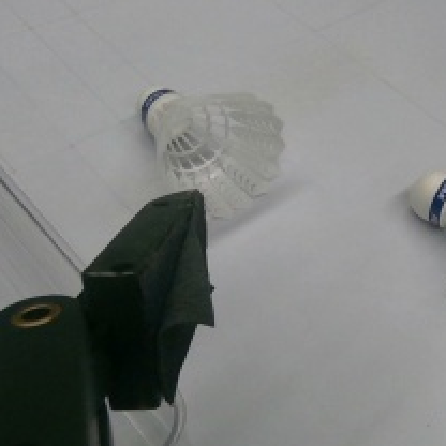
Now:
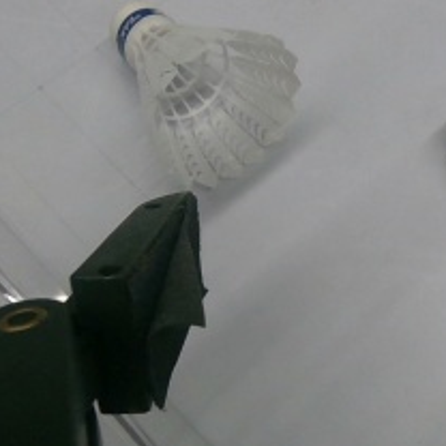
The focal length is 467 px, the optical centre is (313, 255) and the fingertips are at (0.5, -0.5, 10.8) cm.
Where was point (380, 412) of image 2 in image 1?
[350, 421]
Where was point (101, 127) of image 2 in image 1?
[118, 176]
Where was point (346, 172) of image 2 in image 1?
[321, 221]
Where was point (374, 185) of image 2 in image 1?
[344, 231]
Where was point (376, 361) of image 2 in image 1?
[347, 375]
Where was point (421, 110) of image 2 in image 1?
[383, 178]
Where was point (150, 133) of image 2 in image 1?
[159, 178]
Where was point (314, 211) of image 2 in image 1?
[293, 249]
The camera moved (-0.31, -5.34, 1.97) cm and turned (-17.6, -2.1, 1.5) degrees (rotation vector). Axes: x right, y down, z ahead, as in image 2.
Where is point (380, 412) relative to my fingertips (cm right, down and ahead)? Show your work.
Match in image 1: (350, 421)
Lens distortion: small
Corrected for the turn = (350, 421) rotated by (17.6, 2.1, -1.5) degrees = (367, 270)
Disparity in y = 270 - 412 = -142 px
Pixels from centre = 270 - 255 = 15 px
Depth = (focal length * move down - pixels from centre * move ahead) / disparity = (467 * (-5.34) - 15 * 1.97) / (-142) = (-2493.78 - 29.55) / (-142) = -2523.33 / (-142) = 17.8 cm
Right of the camera = (x - centre x) * depth / focal length = (380 - 313) * 17.8 / 467 = 2.6 cm
Down from the camera = (y - centre y) * depth / focal length = (412 - 255) * 17.8 / 467 = 6.0 cm
Offset = (right, down, depth) - fingertips = (2.6, 6.0, 17.8) - (0.5, -0.5, 10.8) = (2.1, 6.5, 7.0) cm
Between the fingers? no
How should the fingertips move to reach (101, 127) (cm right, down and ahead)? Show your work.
Match in image 1: (118, 176)
Lens distortion: small
Corrected for the turn = (118, 176) rotated by (17.6, 2.1, -1.5) degrees = (114, 23)
Disparity in y = 23 - 127 = -104 px
Pixels from centre = 23 - 255 = -232 px
Depth = (focal length * move down - pixels from centre * move ahead) / disparity = (467 * (-5.34) - (-232) * 1.97) / (-104) = (-2493.78 - (-457.04)) / (-104) = -2036.74 / (-104) = 19.6 cm
Right of the camera = (x - centre x) * depth / focal length = (101 - 313) * 19.6 / 467 = -8.9 cm
Down from the camera = (y - centre y) * depth / focal length = (127 - 255) * 19.6 / 467 = -5.4 cm
Offset = (right, down, depth) - fingertips = (-8.9, -5.4, 19.6) - (0.5, -0.5, 10.8) = (-9.4, -4.9, 8.8) cm
Between the fingers? no
